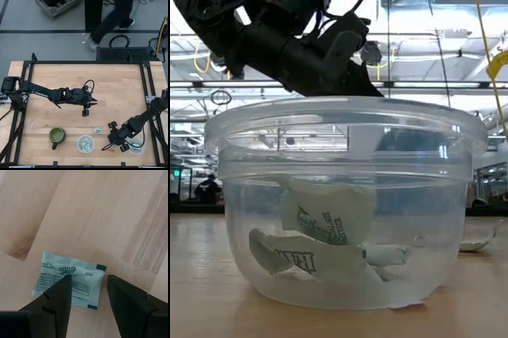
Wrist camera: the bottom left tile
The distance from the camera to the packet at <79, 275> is 4.2 in.
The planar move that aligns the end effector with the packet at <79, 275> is 0.3 in to the left and 0.2 in up.
